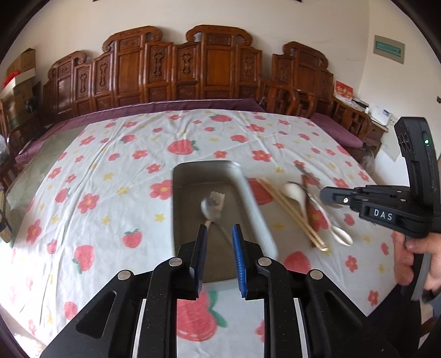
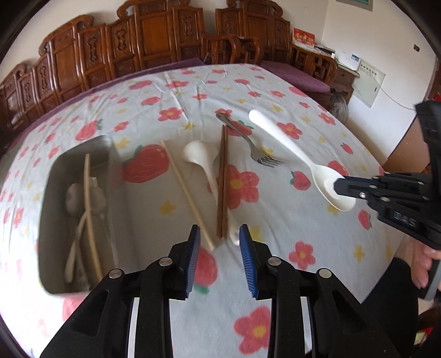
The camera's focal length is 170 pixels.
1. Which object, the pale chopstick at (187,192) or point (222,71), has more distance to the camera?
point (222,71)
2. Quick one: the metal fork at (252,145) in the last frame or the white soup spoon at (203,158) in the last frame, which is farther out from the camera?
metal fork
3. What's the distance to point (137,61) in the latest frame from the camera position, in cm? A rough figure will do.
82
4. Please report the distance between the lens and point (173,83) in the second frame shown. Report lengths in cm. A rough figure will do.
42
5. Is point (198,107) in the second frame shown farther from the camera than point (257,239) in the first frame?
yes
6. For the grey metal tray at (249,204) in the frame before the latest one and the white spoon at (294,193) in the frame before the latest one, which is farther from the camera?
white spoon
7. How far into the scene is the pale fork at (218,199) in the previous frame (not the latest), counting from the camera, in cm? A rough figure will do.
28
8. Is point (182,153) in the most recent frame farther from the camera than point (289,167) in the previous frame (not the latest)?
no
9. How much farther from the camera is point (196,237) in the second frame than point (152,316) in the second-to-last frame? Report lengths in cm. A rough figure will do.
6
